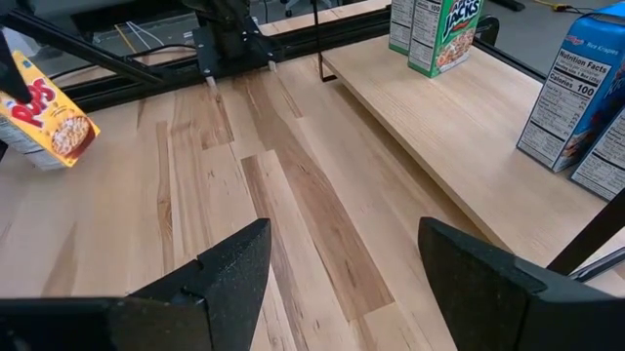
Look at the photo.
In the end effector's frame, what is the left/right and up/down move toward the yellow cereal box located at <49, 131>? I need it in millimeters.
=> 337 mm left, 28 mm down
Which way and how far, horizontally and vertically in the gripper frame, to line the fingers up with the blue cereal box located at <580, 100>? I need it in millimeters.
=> 184 mm right, 25 mm up
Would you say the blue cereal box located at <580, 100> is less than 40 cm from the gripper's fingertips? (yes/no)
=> yes
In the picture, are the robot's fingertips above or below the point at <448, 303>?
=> above
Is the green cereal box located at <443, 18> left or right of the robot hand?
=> right
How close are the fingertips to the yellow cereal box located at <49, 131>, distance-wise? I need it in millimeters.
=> 436 mm
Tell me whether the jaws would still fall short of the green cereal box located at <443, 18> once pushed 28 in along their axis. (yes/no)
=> no
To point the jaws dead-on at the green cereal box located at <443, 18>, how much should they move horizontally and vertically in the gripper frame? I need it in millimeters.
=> 126 mm right, 96 mm up
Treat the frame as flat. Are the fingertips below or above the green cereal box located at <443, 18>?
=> below
